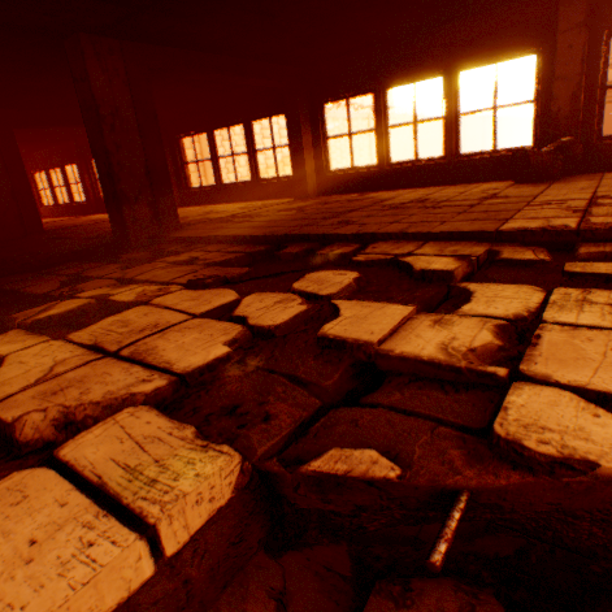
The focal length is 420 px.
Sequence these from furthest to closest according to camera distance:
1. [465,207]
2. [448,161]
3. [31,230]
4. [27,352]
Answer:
1. [31,230]
2. [448,161]
3. [465,207]
4. [27,352]

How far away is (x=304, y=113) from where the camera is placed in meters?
9.06

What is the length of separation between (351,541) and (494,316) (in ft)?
10.9

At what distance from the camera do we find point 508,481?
1158mm

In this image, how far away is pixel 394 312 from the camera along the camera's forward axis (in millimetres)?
2129

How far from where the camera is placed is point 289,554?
3.46m

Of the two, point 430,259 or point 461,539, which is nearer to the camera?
point 430,259

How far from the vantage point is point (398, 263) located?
3.10m

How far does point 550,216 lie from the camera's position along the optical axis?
12.4 ft

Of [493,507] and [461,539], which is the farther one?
[461,539]

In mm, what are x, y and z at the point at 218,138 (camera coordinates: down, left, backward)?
(-21204, 11097, -52084)

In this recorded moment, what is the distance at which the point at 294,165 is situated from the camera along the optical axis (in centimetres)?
940

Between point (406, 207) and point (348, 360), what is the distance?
429cm

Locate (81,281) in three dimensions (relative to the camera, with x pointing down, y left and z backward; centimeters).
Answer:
(-27, 242, -437)

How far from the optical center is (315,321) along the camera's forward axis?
2301mm

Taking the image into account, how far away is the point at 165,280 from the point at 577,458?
321cm

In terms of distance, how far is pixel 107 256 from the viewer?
5.90m

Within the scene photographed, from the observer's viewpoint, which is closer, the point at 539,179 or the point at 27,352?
the point at 27,352

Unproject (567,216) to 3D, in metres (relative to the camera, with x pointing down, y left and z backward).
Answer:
(-0.77, -2.24, -3.67)

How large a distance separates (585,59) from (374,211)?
416cm

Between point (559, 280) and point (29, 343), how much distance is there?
309 cm

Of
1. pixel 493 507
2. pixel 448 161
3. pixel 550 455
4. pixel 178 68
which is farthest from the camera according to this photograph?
pixel 448 161

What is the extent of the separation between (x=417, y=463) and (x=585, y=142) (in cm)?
755
